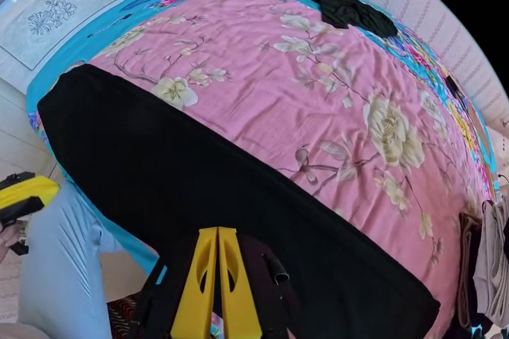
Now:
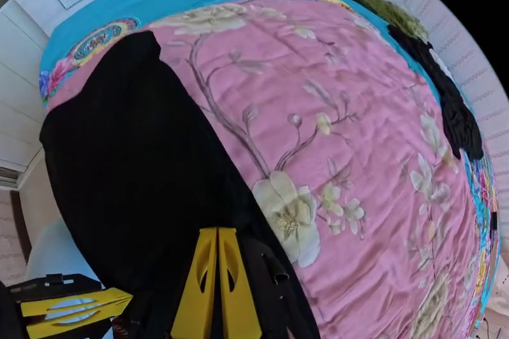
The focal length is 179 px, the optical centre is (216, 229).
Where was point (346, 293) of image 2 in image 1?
[236, 110]
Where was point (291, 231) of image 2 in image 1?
[173, 95]
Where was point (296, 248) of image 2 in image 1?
[179, 100]
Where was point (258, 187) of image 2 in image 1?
[151, 88]
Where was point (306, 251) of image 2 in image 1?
[187, 99]
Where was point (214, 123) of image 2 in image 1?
[128, 79]
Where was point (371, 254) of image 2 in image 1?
[247, 86]
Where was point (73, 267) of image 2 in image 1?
[63, 192]
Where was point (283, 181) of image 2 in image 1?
[164, 80]
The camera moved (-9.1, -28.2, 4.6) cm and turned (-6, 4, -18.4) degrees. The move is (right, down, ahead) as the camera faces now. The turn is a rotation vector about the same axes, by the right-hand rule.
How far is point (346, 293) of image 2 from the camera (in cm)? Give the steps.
In image 1: (236, 110)
Lens distortion: too large to triangulate
Estimated depth ≈ 18.9 cm
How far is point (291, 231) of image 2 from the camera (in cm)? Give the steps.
In image 1: (173, 95)
Lens distortion: too large to triangulate
Estimated depth ≈ 18.7 cm
